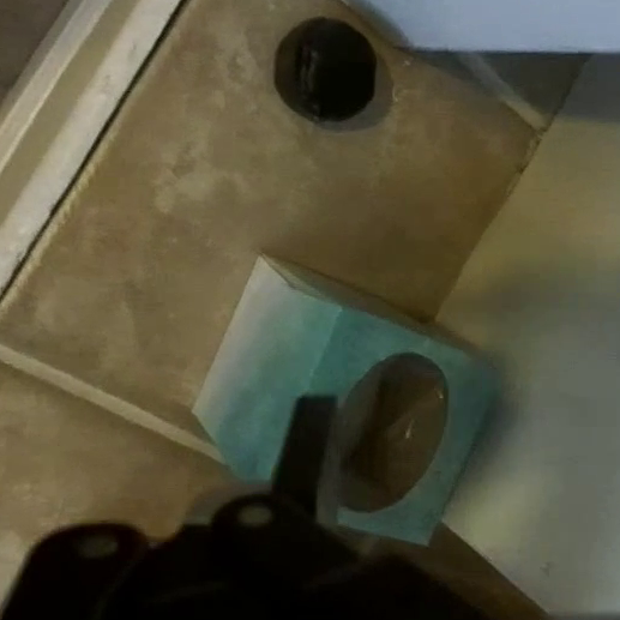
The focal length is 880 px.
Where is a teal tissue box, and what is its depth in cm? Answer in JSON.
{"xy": [317, 339], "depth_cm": 44.6}
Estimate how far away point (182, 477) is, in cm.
55.7
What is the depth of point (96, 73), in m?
0.491
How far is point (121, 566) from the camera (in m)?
0.104
